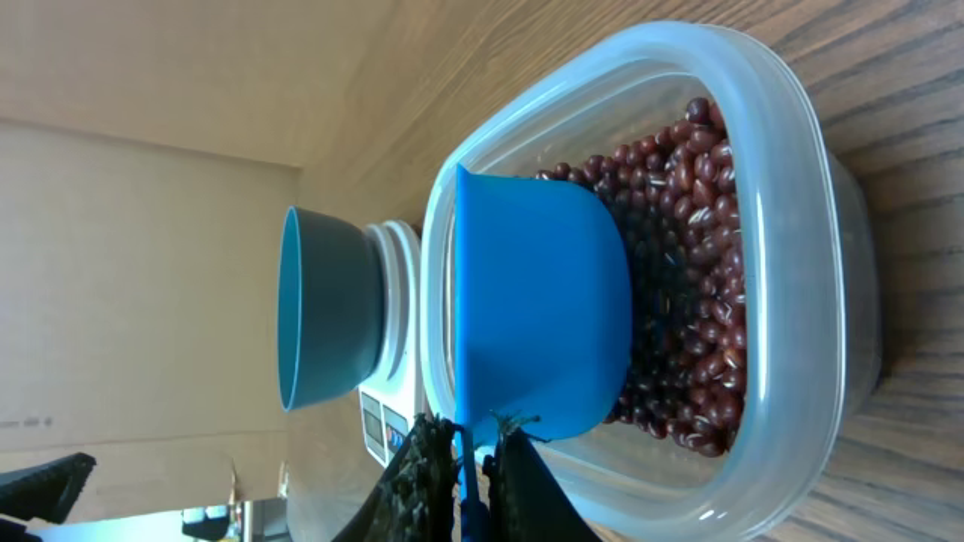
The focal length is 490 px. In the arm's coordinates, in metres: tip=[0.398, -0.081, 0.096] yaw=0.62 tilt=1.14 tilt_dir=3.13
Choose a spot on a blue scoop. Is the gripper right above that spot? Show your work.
Blue scoop: at (544, 292)
Where the gripper would land: (700, 420)
Offset right in the picture ≈ -0.006 m
Offset up in the picture ≈ 0.031 m
Picture right, in the arm's axes = (cos(yaw), sin(yaw)) = (cos(0.62), sin(0.62)) = (0.814, 0.581)
Picture up, in the arm's axes = (-sin(yaw), cos(yaw)) = (-0.581, 0.814)
Move = offset right × picture right + offset up × picture up = -0.006 × (0.814, 0.581) + 0.031 × (-0.581, 0.814) = (-0.023, 0.022) m
Target = tip + move = (0.398, -0.081) + (-0.023, 0.022) = (0.375, -0.059) m
Length of the move = √((-0.023)² + 0.022²) = 0.032 m
Lined up (within 0.02 m)? 0.032 ≥ 0.02, so no
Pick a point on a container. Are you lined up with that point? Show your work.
Container: at (665, 494)
Where the gripper would land: (700, 420)
Offset right in the picture ≈ 0.010 m (measured parallel to the ground, though from here the point appears left of the landing spot)
Offset up in the picture ≈ -0.012 m
Picture right, in the arm's axes = (cos(yaw), sin(yaw)) = (cos(0.62), sin(0.62)) = (0.814, 0.581)
Picture up, in the arm's axes = (-sin(yaw), cos(yaw)) = (-0.581, 0.814)
Move = offset right × picture right + offset up × picture up = 0.010 × (0.814, 0.581) + (-0.012) × (-0.581, 0.814) = (0.015, -0.004) m
Target = tip + move = (0.398, -0.081) + (0.015, -0.004) = (0.413, -0.085) m
Length of the move = √(0.015² + (-0.004)²) = 0.016 m
Lined up (within 0.02 m)? 0.016 < 0.02, so yes
